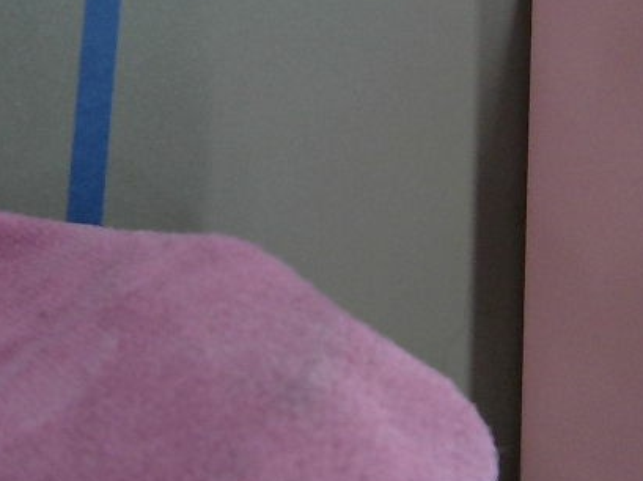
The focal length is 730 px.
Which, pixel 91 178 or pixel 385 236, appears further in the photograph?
pixel 385 236

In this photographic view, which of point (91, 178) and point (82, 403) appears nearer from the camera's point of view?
point (82, 403)

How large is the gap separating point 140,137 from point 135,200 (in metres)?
0.02

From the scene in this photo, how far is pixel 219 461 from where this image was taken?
0.11 meters

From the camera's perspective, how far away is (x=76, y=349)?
0.14m

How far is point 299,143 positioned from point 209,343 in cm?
11.5

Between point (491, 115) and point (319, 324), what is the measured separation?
158mm

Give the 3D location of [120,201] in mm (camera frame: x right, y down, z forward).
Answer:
(-58, -11, 207)

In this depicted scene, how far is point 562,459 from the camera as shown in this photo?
0.813ft

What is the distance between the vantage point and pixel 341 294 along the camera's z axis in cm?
24.0

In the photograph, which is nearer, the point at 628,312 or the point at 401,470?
the point at 401,470

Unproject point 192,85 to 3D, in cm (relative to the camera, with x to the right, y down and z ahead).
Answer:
(-3.9, -4.7, 21.8)

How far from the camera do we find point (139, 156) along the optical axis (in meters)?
0.21

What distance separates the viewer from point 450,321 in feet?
0.85

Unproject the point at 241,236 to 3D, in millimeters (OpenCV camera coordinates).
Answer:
(-25, -1, 224)

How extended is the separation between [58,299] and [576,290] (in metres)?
0.17

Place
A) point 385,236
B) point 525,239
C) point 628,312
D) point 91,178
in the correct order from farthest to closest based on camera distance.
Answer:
point 525,239, point 385,236, point 628,312, point 91,178

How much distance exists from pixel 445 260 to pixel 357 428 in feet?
0.48

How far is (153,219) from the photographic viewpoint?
211 millimetres

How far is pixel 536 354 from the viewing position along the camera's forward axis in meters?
0.26

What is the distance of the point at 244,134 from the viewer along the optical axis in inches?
8.85

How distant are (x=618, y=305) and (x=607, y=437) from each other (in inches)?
1.61

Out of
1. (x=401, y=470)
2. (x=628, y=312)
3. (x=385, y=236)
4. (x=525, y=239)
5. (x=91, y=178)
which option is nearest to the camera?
(x=401, y=470)
